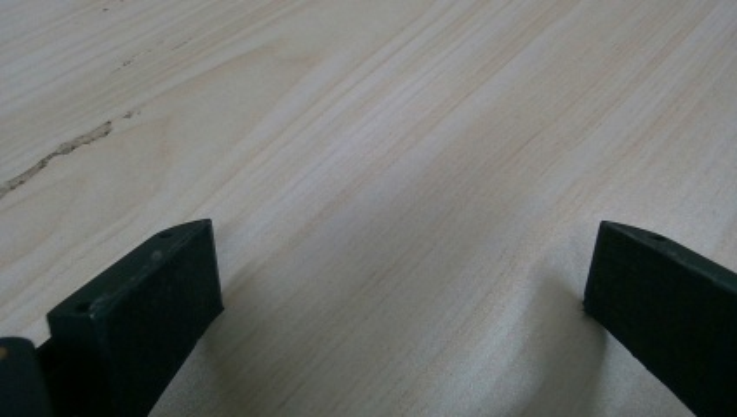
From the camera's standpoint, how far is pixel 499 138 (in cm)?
12.0

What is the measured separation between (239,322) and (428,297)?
48 millimetres

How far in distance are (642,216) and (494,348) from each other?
6.0 cm

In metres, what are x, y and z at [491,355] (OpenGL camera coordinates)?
(0.030, -0.036, -0.091)

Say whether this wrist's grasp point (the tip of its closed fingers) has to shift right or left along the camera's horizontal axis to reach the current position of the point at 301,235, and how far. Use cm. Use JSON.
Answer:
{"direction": "left", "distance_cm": 2.8}

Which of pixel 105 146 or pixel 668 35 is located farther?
pixel 668 35

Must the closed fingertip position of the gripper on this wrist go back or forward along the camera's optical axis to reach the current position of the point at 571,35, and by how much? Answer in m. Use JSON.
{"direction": "forward", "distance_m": 0.029}

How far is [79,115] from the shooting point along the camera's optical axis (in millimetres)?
124

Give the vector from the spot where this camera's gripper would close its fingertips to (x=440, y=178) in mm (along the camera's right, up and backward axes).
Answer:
(12, 17, 0)

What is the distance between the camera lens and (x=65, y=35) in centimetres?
14.2

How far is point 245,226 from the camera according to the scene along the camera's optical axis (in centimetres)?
10.6

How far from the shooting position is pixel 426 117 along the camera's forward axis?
0.124m

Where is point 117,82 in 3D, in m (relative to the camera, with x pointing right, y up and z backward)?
(-0.088, 0.044, -0.131)

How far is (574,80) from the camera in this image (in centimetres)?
13.2

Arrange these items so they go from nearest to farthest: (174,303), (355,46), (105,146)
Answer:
(174,303) < (105,146) < (355,46)

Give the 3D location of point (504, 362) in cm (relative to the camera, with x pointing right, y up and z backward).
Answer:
(3.3, -3.7, -9.1)

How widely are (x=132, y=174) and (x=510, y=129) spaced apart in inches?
4.68

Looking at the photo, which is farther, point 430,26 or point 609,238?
point 430,26

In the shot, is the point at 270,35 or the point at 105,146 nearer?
the point at 105,146

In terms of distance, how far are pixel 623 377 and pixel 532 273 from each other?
31 millimetres

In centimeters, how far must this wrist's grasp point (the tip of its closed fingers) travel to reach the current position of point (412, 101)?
4.6

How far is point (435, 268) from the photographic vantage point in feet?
0.331

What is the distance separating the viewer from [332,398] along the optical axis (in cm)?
8.7

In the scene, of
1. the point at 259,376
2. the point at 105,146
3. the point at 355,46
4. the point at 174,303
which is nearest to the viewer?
the point at 174,303

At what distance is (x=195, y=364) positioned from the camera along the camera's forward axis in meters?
0.090

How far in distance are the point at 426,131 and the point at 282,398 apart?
0.086 metres

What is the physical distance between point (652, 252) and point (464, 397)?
0.050 meters
